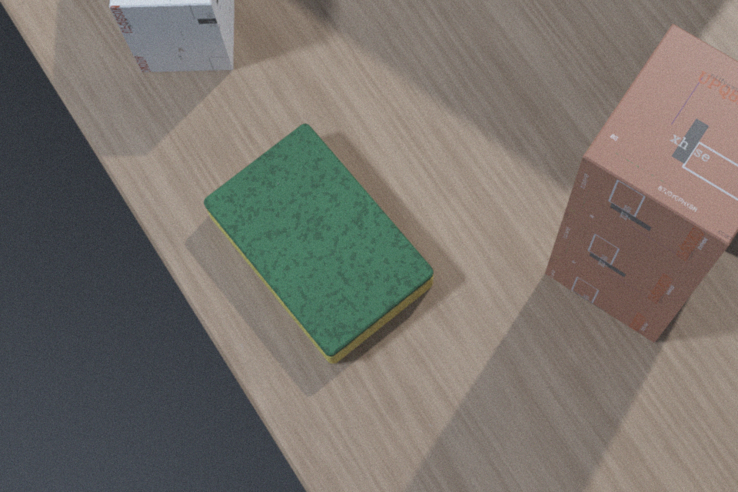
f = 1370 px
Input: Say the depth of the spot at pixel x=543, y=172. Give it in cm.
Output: 77.4
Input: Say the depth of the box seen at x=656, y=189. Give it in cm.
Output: 56.9
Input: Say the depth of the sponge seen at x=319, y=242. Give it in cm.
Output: 74.0
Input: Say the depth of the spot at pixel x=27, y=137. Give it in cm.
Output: 171.8
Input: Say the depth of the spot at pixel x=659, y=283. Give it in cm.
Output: 65.4
